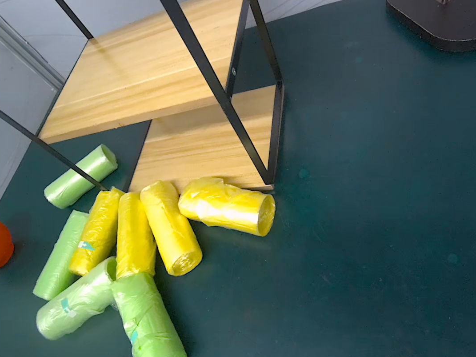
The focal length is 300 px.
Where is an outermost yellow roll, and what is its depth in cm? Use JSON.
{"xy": [220, 204], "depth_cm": 40.7}
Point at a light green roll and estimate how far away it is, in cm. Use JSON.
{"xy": [158, 346], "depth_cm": 34.9}
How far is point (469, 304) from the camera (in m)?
0.296
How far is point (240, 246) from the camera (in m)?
0.420
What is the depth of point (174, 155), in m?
0.540
